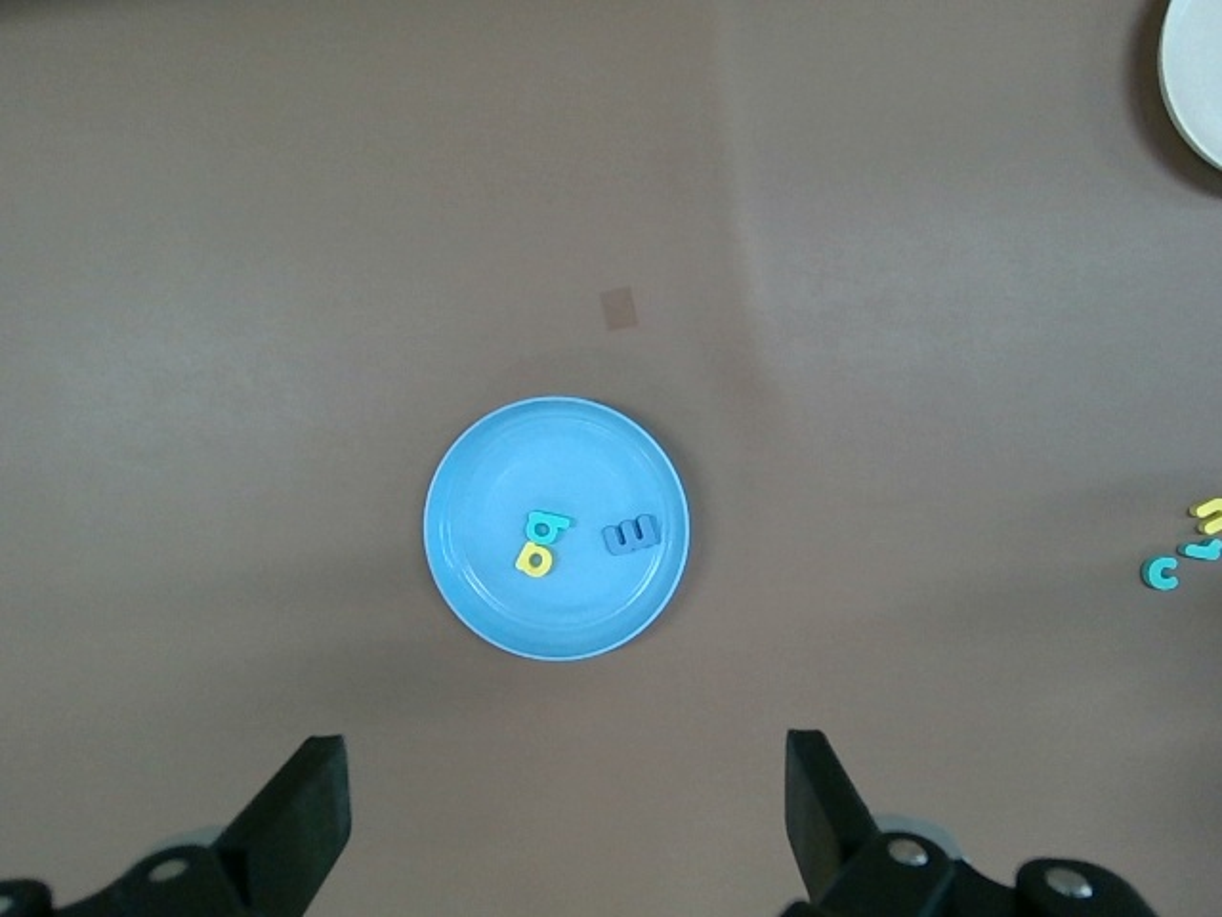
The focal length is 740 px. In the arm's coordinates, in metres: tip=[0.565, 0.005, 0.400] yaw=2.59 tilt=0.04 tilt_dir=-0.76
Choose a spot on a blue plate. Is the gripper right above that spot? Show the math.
Blue plate: at (468, 574)
Where the gripper would land: (627, 506)
Error right in the picture ≈ -0.123 m
Error up in the picture ≈ -0.050 m
Picture right, in the arm's axes = (cos(yaw), sin(yaw)) = (cos(2.59), sin(2.59)) = (-0.852, 0.524)
Picture up, in the arm's axes = (-sin(yaw), cos(yaw)) = (-0.524, -0.852)
Move = error right * picture right + error up * picture up = -0.123 * (-0.852, 0.524) + (-0.050) * (-0.524, -0.852) = (0.131, -0.022) m
Goal = tip + move = (0.565, 0.005) + (0.131, -0.022) = (0.696, -0.017) m
Distance to move = sqrt(0.131^2 + (-0.022)^2) = 0.133 m
Lined up (within 0.02 m)? 0.133 >= 0.02, so no
